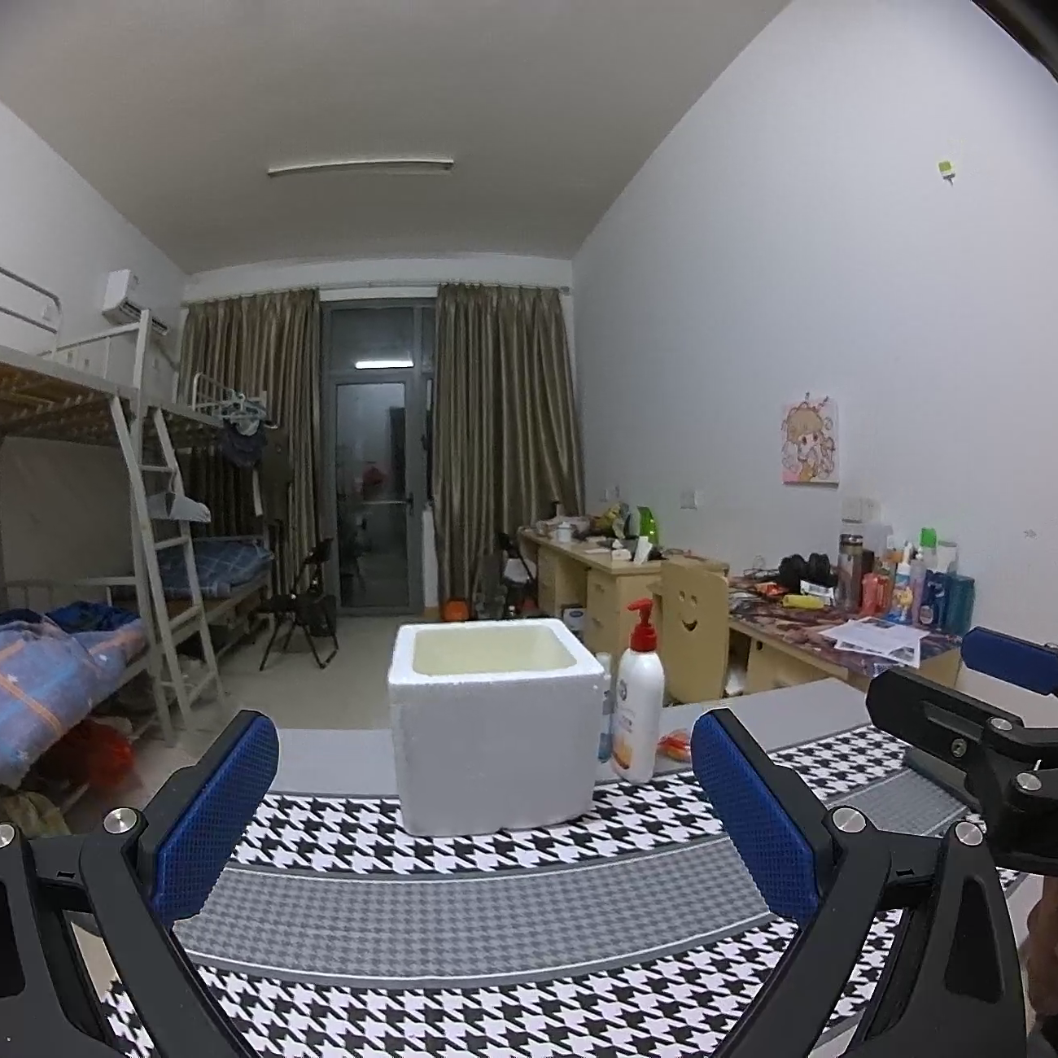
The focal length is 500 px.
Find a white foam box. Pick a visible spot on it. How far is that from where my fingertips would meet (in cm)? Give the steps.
Where the fingertips would meet: at (482, 697), depth: about 13.1 cm
White foam box: at (495, 706), depth: about 39.0 cm
Ahead = object depth - fingertip depth = 39.0 - 13.1 = 25.9 cm
Right of the fingertips: about 1.0 cm
Down from the fingertips: about 7.7 cm
Total distance = sqrt(ahead^2 + right^2 + down^2) = sqrt(25.9^2 + 1.0^2 + 7.7^2) = 27.0 cm
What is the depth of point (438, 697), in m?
0.384
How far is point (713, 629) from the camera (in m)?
1.218
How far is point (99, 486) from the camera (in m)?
2.498
